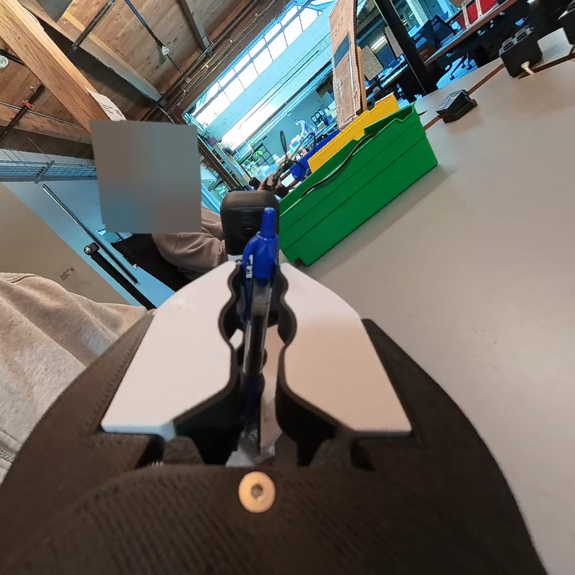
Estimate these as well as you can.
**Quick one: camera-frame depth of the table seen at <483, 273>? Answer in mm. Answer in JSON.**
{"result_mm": 254}

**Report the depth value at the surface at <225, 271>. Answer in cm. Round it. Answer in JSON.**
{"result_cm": 12}

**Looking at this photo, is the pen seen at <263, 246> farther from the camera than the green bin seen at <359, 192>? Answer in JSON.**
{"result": false}

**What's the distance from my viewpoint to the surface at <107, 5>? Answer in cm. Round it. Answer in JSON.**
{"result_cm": 265}

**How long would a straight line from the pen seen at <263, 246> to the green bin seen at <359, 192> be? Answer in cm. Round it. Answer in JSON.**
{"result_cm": 42}

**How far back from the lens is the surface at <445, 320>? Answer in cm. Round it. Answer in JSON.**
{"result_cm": 24}

